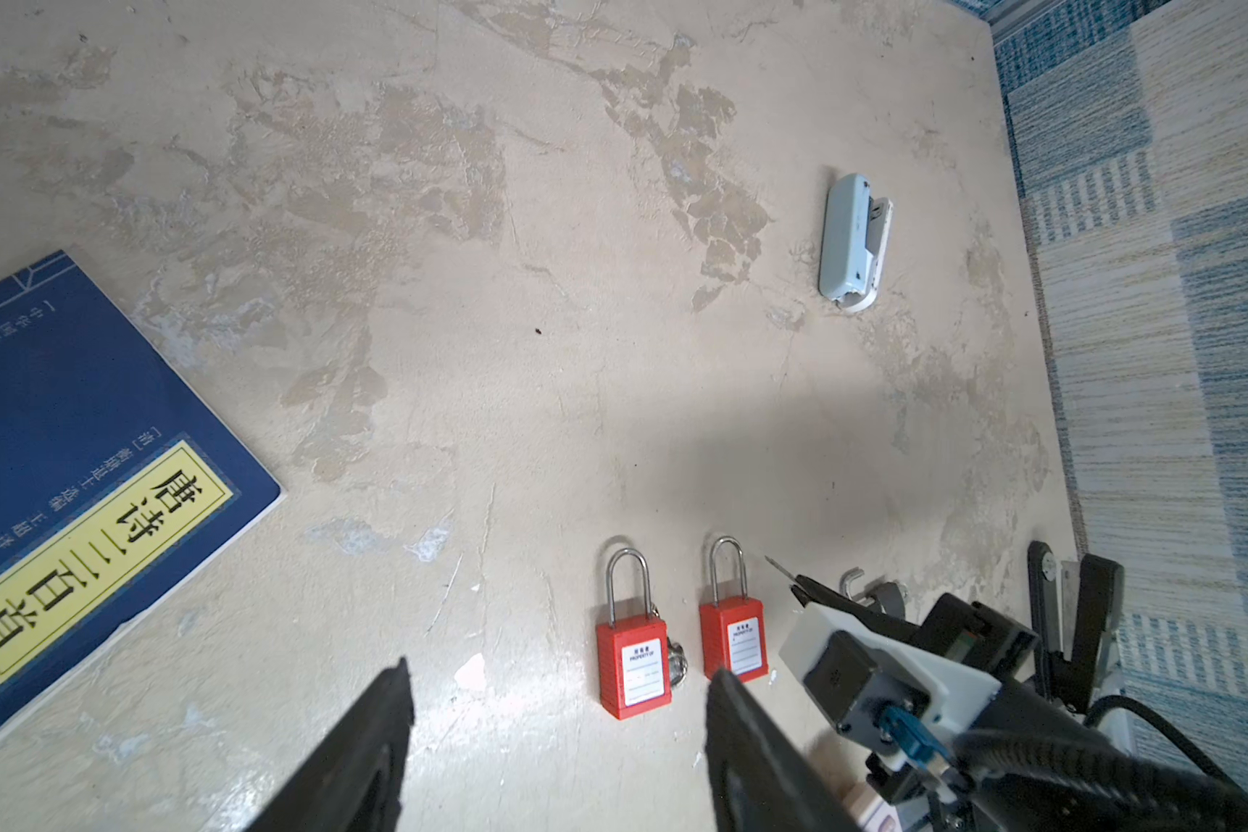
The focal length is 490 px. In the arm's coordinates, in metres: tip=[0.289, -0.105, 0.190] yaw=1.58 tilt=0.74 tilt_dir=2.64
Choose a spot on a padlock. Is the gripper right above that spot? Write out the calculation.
Padlock: at (632, 641)
Going straight down, the gripper lands at: (411, 581)
Offset right in the picture ≈ 0.123 m
Offset up in the picture ≈ -0.037 m
Picture right, in the arm's axes = (cos(yaw), sin(yaw)) = (cos(1.58), sin(1.58)) = (-0.009, 1.000)
Picture up, in the arm's axes = (-sin(yaw), cos(yaw)) = (-1.000, -0.009)
Move = offset right × picture right + offset up × picture up = 0.123 × (-0.009, 1.000) + (-0.037) × (-1.000, -0.009) = (0.036, 0.123) m
Target = tip + move = (0.289, -0.105) + (0.036, 0.123) = (0.325, 0.018) m
Distance to move = √(0.036² + 0.123²) = 0.128 m
Lined up (within 0.02 m)? 0.128 ≥ 0.02, so no
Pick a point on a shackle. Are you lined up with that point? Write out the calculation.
Shackle: at (724, 538)
Going straight down, the gripper lands at: (411, 581)
Offset right in the picture ≈ 0.207 m
Offset up in the picture ≈ 0.014 m
Picture right, in the arm's axes = (cos(yaw), sin(yaw)) = (cos(1.58), sin(1.58)) = (-0.009, 1.000)
Picture up, in the arm's axes = (-sin(yaw), cos(yaw)) = (-1.000, -0.009)
Move = offset right × picture right + offset up × picture up = 0.207 × (-0.009, 1.000) + 0.014 × (-1.000, -0.009) = (-0.016, 0.207) m
Target = tip + move = (0.289, -0.105) + (-0.016, 0.207) = (0.273, 0.102) m
Distance to move = √((-0.016)² + 0.207²) = 0.208 m
Lined up (within 0.02 m)? 0.208 ≥ 0.02, so no
